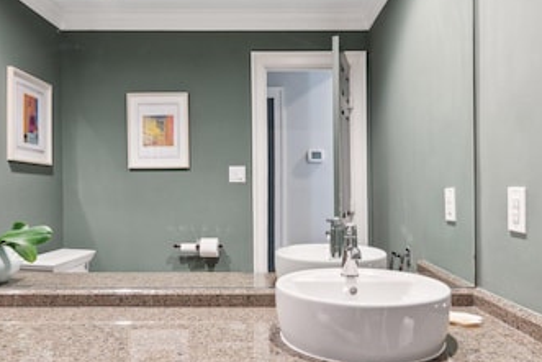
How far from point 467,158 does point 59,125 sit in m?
1.29

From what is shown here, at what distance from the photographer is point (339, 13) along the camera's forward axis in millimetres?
1515

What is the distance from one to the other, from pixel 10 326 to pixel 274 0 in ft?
4.09

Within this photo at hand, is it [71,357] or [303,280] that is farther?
[303,280]

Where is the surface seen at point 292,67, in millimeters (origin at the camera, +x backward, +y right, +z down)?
(-1487, 67, -361)

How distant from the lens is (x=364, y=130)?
1.46m

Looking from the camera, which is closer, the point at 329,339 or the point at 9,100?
the point at 329,339

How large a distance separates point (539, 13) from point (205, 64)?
93 centimetres

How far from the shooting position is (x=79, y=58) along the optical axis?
1.50 meters

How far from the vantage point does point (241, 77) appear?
4.88ft

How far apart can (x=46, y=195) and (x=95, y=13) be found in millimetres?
615

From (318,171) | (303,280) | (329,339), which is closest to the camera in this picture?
(329,339)

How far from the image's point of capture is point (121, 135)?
4.86ft

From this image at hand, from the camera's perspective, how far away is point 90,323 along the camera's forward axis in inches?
50.0

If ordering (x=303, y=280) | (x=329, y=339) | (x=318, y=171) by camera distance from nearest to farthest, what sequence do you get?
(x=329, y=339)
(x=303, y=280)
(x=318, y=171)

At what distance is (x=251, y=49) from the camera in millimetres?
1500

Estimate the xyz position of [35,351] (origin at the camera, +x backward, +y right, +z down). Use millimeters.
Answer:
(-1039, -542, 392)

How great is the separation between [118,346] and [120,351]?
0.04 m

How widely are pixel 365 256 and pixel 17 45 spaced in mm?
1323

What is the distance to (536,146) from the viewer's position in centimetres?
111

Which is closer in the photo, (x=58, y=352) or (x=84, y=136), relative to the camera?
(x=58, y=352)

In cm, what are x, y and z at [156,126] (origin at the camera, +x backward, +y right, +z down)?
(-148, -37, -17)

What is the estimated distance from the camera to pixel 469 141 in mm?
1411
